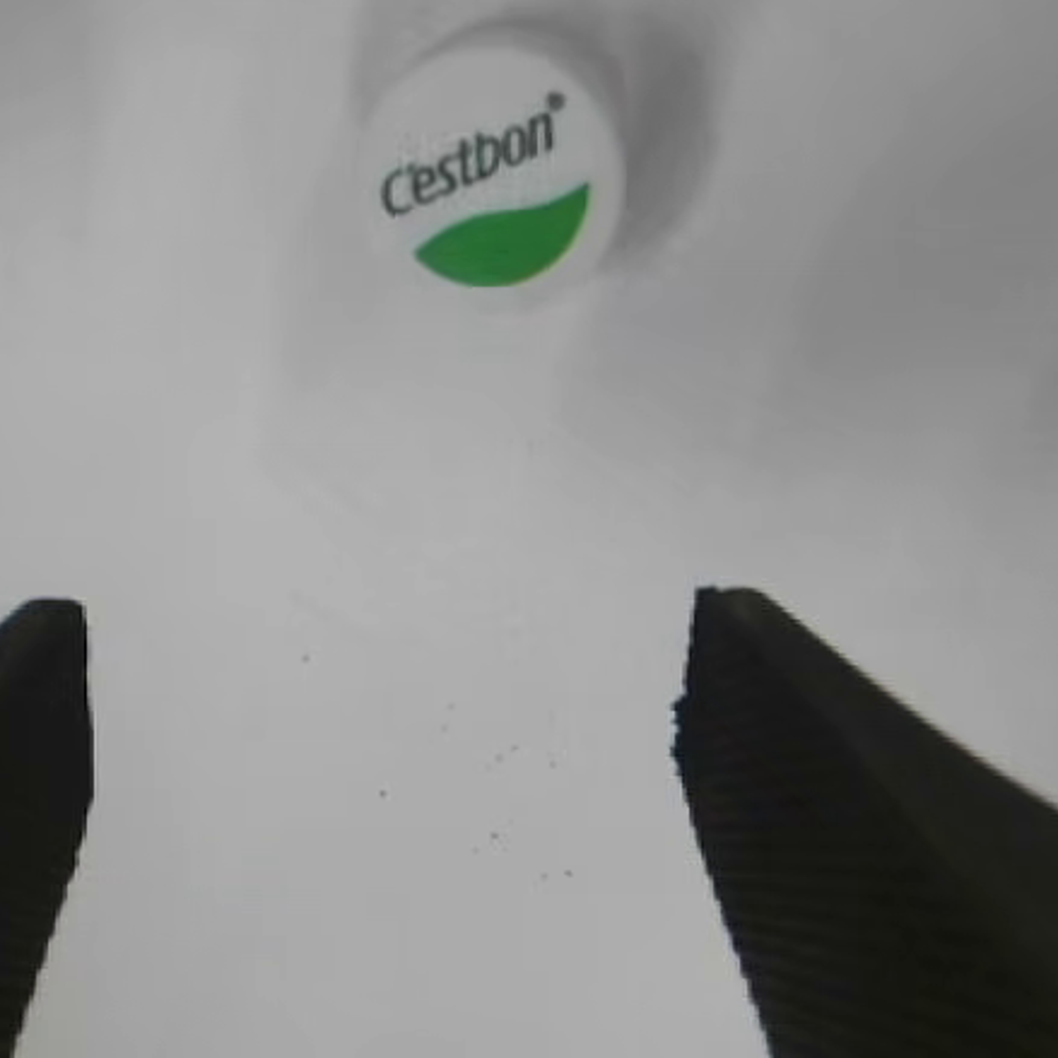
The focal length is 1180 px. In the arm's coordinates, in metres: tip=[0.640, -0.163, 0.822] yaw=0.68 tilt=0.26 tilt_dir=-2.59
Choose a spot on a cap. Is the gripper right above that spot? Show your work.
Cap: pixel (495, 172)
Spot straight below the gripper: (466, 501)
Offset right in the picture: about 0.004 m
Offset up in the picture: about 0.047 m
Picture right, in the arm's axes = (cos(yaw), sin(yaw)) = (cos(0.68), sin(0.68)) = (0.778, 0.629)
Picture up, in the arm's axes = (-sin(yaw), cos(yaw)) = (-0.629, 0.778)
Move = offset right * picture right + offset up * picture up = 0.004 * (0.778, 0.629) + 0.047 * (-0.629, 0.778) = (-0.026, 0.039) m
Goal = tip + move = (0.640, -0.163) + (-0.026, 0.039) = (0.614, -0.124) m
Distance to move = sqrt((-0.026)^2 + 0.039^2) = 0.047 m
Lined up (within 0.02 m)? 0.047 >= 0.02, so no
